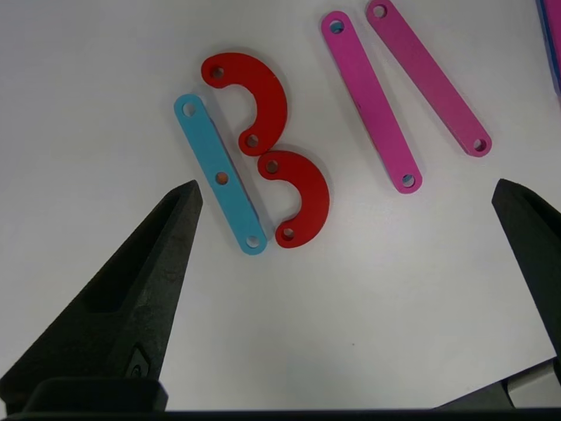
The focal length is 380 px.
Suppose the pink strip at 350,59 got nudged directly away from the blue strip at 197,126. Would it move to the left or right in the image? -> right
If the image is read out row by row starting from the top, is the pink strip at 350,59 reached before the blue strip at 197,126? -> yes
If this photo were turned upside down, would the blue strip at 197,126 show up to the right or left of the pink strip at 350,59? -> right
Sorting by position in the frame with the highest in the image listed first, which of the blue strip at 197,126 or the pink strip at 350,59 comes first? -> the pink strip
